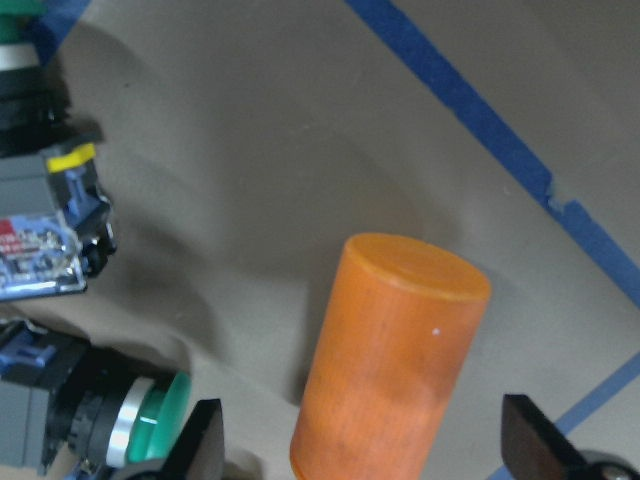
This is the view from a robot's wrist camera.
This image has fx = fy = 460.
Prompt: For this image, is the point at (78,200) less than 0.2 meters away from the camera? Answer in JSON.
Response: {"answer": true}

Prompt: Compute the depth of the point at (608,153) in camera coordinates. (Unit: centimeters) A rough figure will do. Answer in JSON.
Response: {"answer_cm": 16}

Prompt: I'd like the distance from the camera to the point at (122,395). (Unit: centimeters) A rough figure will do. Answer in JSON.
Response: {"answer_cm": 15}

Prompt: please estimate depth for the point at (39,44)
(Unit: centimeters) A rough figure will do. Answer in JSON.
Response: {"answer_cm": 13}

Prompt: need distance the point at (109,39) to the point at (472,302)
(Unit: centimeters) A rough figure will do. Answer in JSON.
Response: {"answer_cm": 13}

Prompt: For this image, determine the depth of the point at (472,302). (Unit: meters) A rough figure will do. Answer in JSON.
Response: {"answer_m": 0.13}

